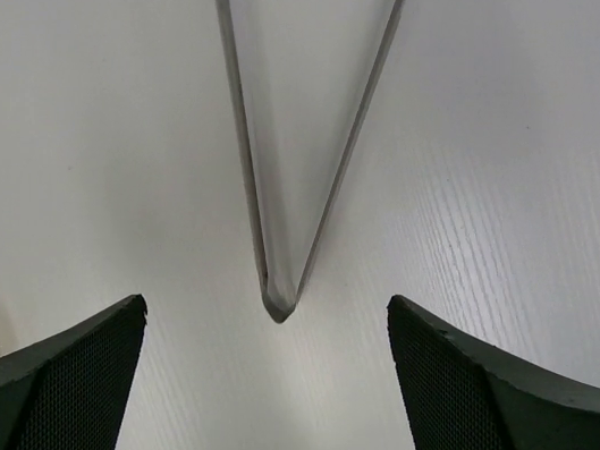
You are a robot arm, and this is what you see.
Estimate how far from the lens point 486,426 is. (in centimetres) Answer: 8 centimetres
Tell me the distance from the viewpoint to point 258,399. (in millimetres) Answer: 292 millimetres
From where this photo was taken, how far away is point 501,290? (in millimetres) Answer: 272 millimetres
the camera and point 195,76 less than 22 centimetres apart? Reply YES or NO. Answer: NO
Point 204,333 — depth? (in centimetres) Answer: 29 centimetres
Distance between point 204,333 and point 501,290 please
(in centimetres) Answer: 19 centimetres
